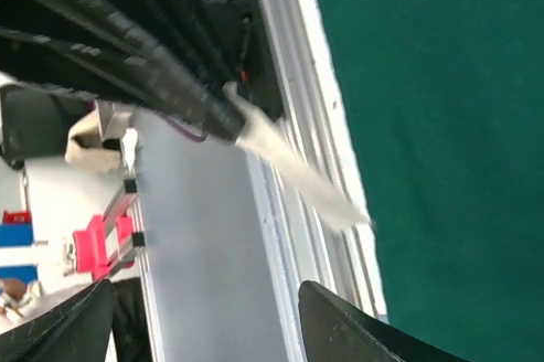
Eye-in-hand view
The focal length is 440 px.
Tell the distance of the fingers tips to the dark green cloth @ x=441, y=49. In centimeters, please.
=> 21.0 centimeters, roughly.
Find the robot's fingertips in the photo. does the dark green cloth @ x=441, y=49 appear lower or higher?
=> The dark green cloth @ x=441, y=49 is higher in the photo.
